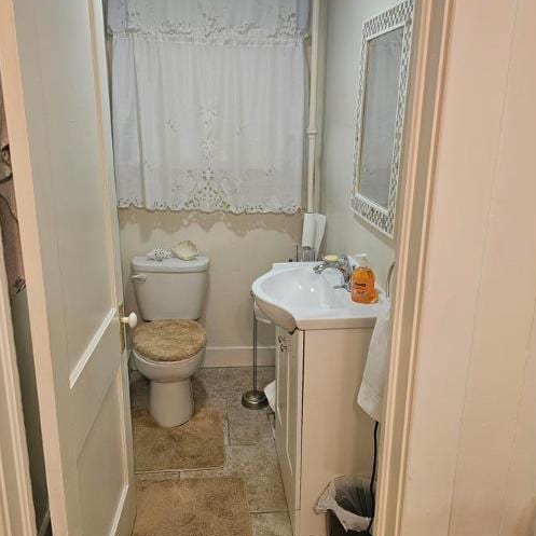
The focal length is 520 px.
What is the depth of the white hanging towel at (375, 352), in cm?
154.1
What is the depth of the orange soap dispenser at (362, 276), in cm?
189.6
